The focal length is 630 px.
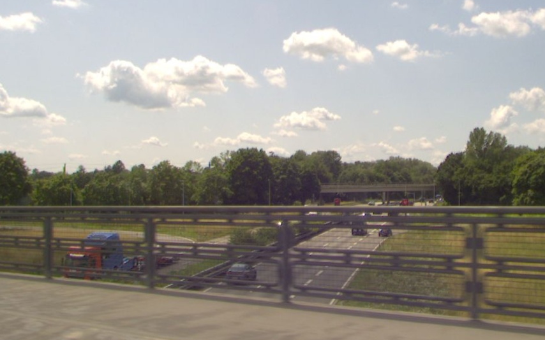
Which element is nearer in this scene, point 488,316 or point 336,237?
point 336,237

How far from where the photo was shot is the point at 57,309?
273 inches

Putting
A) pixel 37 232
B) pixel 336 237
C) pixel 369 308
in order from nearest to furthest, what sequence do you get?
pixel 336 237, pixel 37 232, pixel 369 308

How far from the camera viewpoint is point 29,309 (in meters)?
6.92

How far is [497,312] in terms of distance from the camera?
37034mm

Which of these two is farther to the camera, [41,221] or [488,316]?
[488,316]

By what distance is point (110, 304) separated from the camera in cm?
707

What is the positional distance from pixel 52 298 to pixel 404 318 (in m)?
32.0

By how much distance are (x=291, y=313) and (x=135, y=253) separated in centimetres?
3437

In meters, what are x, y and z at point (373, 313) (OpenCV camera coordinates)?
(6.32, 8.62, 38.42)

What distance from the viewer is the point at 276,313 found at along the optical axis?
4179 cm

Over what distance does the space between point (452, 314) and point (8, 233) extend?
34.2m

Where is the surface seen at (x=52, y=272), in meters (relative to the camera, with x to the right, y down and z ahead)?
(-3.31, 1.49, 9.65)

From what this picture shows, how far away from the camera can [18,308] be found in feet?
22.8

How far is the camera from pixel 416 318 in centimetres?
3654

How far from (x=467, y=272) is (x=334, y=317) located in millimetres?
34904

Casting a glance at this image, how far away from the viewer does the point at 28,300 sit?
24.7 feet

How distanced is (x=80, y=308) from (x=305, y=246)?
255 cm

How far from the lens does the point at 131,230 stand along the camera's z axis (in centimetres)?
851

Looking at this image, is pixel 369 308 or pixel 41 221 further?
pixel 369 308

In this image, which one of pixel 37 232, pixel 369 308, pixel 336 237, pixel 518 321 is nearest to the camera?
pixel 336 237

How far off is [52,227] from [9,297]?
198 centimetres

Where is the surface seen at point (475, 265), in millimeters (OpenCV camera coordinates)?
(1911, 862, 5723)
